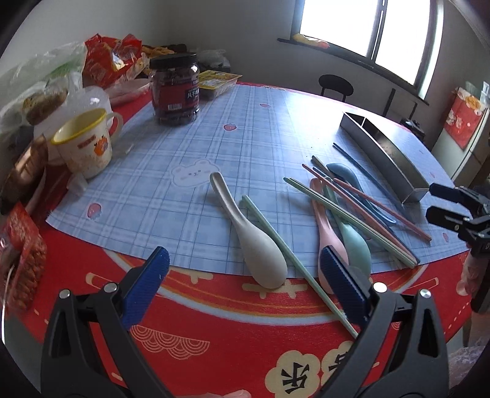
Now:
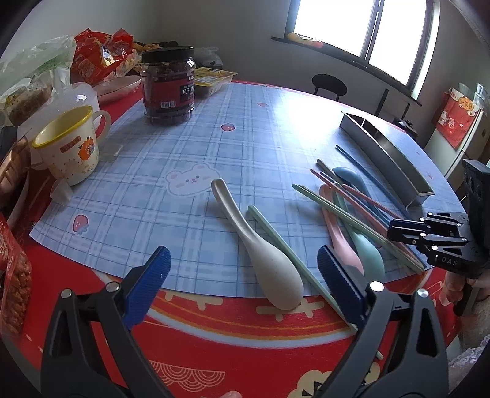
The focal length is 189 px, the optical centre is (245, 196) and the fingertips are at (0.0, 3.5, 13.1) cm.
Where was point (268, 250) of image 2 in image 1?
[256, 233]
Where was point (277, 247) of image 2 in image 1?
[266, 233]
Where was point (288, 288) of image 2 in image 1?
[272, 268]
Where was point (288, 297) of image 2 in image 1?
[272, 276]
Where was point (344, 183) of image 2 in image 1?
[337, 177]
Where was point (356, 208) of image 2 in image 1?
[346, 201]
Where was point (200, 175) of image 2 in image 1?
[201, 170]
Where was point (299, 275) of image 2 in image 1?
[284, 259]
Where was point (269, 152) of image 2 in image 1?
[267, 149]
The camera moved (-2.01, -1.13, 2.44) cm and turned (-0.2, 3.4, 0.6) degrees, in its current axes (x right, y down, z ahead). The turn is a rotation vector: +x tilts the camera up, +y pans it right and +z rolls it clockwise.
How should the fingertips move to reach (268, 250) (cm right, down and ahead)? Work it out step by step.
In image 1: (256, 233)
Lens distortion: small
Without the rotation = (256, 233) rotated by (0.2, -3.4, -0.6) degrees = (245, 232)
Parallax in x = 245 − 268 = -23 px
Pixels from centre = 245 − 245 = 0 px
Depth = (focal length × move right − pixels from centre × move ahead) ÷ parallax = (189 × (-2.01) − 0 × 2.44) ÷ (-23) = (-379.89 − 0) ÷ (-23) = -379.89 ÷ (-23) = 16.5 cm
Right of the camera ≈ 2.2 cm
Down from the camera ≈ 4.8 cm
Offset = (right, down, depth) − fingertips = (2.2, 4.8, 16.5) − (0.0, 3.5, 13.1) = (2.2, 1.3, 3.4) cm
Would the fingertips close on that exact spot? no
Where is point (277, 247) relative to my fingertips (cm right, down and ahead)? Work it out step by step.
In image 1: (266, 233)
Lens distortion: small
Without the rotation = (266, 233) rotated by (0.2, -3.4, -0.6) degrees = (255, 232)
Parallax in x = 255 − 277 = -22 px
Pixels from centre = 255 − 245 = 10 px
Depth = (focal length × move right − pixels from centre × move ahead) ÷ parallax = (189 × (-2.01) − 10 × 2.44) ÷ (-22) = (-379.89 − 24.4) ÷ (-22) = -404.29 ÷ (-22) = 18.4 cm
Right of the camera ≈ 3.3 cm
Down from the camera ≈ 5.2 cm
Offset = (right, down, depth) − fingertips = (3.3, 5.2, 18.4) − (0.0, 3.5, 13.1) = (3.3, 1.7, 5.3) cm
Would the fingertips close on that exact spot? no
